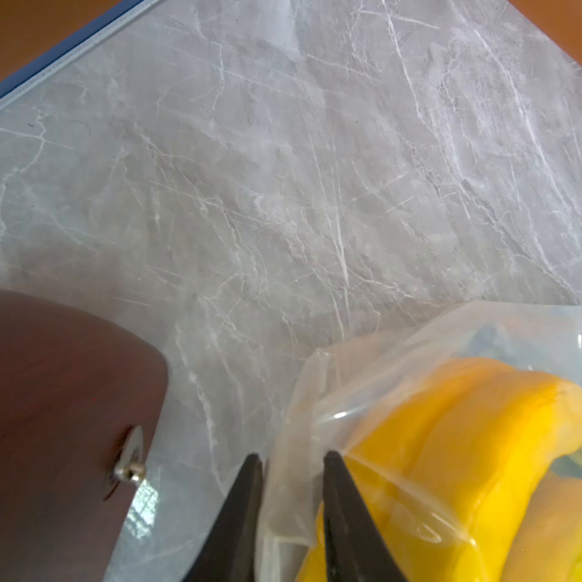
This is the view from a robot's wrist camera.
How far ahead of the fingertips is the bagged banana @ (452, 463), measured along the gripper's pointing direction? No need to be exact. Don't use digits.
One centimetre
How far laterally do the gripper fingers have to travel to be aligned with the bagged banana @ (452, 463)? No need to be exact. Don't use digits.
Right: five centimetres
